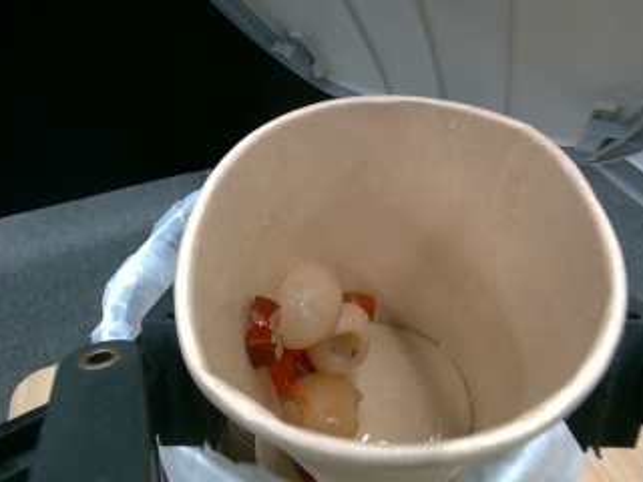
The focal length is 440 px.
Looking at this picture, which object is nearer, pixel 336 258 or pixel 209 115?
pixel 336 258

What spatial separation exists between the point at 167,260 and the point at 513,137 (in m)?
0.17

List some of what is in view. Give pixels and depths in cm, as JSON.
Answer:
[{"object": "cup", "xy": [390, 292], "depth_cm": 15.9}]

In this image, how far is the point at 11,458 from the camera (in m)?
0.07

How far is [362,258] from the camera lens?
148 millimetres

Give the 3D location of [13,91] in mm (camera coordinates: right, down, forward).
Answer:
(-693, -337, 1010)

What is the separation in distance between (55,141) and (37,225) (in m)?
0.46

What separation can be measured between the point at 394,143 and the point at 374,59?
12.7 centimetres

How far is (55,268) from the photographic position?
132.8 cm

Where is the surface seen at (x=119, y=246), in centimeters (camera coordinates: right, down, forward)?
(-62.5, 1.5, 138.4)

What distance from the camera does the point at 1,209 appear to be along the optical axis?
4.042 feet

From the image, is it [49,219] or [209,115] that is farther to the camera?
[49,219]

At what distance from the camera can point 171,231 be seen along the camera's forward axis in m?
0.22

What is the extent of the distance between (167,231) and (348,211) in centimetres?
11.9

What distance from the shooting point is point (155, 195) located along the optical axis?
60.78 inches

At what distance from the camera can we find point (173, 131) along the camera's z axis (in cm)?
120.3

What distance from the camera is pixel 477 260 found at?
11.6 cm

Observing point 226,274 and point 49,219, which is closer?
point 226,274
